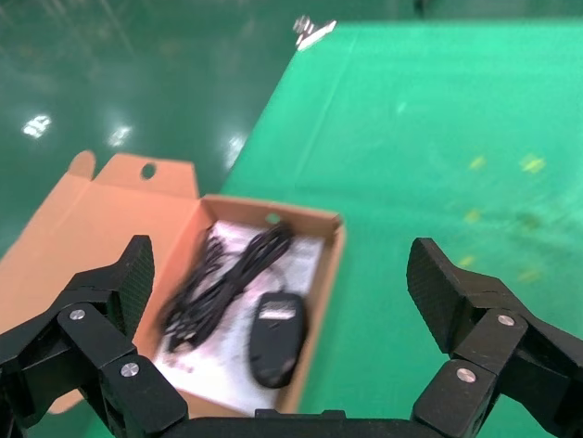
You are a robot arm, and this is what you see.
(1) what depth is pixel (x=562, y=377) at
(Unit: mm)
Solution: Roughly 99 mm.
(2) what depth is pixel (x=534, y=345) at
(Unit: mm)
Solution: Roughly 109 mm.
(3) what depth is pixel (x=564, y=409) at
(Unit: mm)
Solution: Roughly 101 mm.
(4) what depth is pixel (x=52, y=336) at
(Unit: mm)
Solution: Roughly 100 mm.
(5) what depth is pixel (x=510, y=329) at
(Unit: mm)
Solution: Roughly 105 mm.
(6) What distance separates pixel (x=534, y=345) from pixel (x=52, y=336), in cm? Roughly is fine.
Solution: The distance is about 13 cm.
